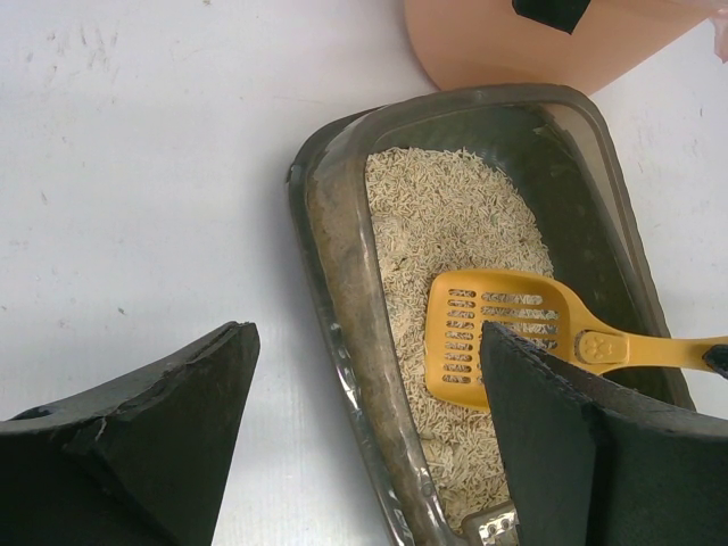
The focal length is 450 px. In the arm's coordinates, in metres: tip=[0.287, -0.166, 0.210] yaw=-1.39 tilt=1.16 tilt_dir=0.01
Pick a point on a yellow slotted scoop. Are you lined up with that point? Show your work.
Yellow slotted scoop: at (529, 302)
Going straight down, the gripper lands at: (272, 364)
Gap right in the image ~ 0.182 m
Gap up in the image ~ 0.049 m
Image right, in the arm's axes = (cos(yaw), sin(yaw)) = (cos(-1.39), sin(-1.39)) = (0.180, -0.984)
Image up, in the arm's axes = (-sin(yaw), cos(yaw)) = (0.984, 0.180)
Move = gap right * image right + gap up * image up = 0.182 * (0.180, -0.984) + 0.049 * (0.984, 0.180) = (0.081, -0.170) m
New position = tip + move = (0.287, -0.166) + (0.081, -0.170) = (0.368, -0.336) m
Length of the move = sqrt(0.081**2 + (-0.170)**2) = 0.188 m
Lined up (within 0.02 m)? 0.188 >= 0.02, so no
